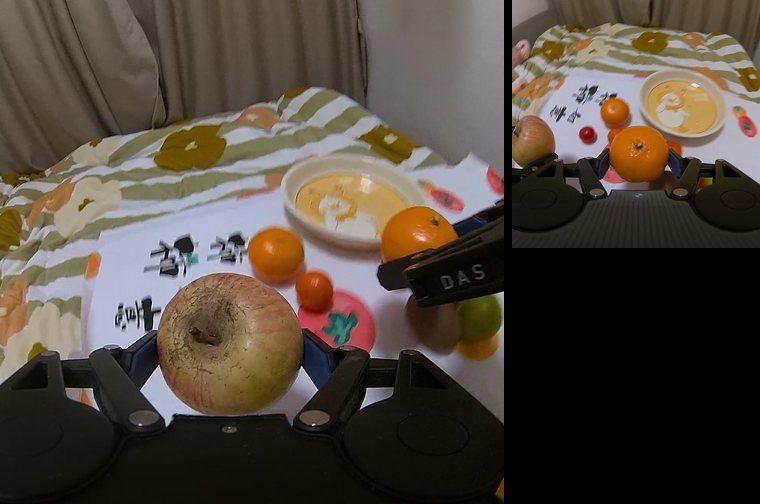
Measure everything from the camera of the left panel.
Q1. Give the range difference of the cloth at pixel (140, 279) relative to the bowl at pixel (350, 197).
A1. -6.2 cm

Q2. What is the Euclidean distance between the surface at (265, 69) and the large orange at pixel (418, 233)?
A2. 135.0 cm

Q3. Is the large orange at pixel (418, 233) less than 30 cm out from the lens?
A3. yes

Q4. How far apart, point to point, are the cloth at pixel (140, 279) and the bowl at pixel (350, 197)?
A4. 29.9 cm

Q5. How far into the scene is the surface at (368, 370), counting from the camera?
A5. 9.1 cm

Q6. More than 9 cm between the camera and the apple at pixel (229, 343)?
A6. yes

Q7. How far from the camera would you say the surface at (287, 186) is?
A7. 37.8 cm

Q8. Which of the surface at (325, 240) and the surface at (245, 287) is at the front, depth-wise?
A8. the surface at (245, 287)

